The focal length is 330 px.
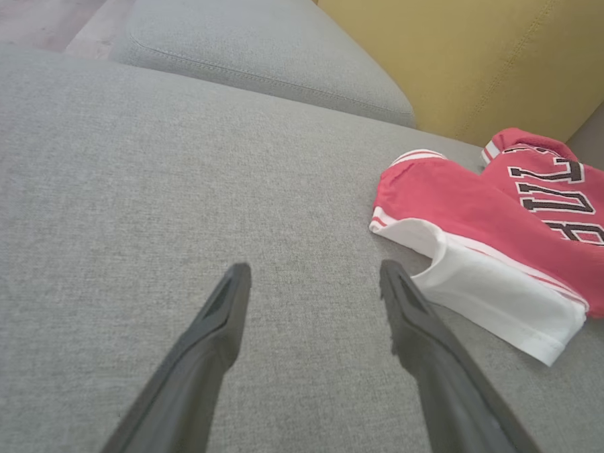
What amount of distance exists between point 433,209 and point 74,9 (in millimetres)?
1808

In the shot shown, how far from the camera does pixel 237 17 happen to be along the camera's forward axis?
61.5 centimetres

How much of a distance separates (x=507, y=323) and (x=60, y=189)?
262 mm

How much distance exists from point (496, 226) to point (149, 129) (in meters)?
0.25

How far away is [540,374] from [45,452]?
0.794ft

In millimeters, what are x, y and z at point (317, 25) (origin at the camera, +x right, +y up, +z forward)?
(40, 496, 826)

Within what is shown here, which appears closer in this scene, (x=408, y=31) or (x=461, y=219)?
(x=461, y=219)

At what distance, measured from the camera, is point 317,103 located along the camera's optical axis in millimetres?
573

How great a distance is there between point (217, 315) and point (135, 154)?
6.63 inches

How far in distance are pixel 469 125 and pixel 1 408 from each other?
723 millimetres

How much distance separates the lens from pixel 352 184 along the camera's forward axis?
25.9cm

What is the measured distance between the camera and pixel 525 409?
0.17 meters

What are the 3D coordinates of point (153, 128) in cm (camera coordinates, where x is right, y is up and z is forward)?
(-10.5, 7.0, 23.9)

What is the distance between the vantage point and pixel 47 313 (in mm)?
130

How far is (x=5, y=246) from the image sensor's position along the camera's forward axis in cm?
14.3

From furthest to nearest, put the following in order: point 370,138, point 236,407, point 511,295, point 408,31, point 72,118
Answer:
point 408,31
point 370,138
point 72,118
point 511,295
point 236,407

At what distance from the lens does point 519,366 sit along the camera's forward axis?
183mm

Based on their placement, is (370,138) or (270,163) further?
(370,138)

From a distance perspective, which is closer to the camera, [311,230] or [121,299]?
[121,299]

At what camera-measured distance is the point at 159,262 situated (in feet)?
0.53

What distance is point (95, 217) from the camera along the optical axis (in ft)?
0.55

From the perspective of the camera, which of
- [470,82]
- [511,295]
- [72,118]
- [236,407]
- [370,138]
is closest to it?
[236,407]

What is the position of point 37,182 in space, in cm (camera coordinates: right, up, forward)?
(-13.7, 2.3, 17.3)
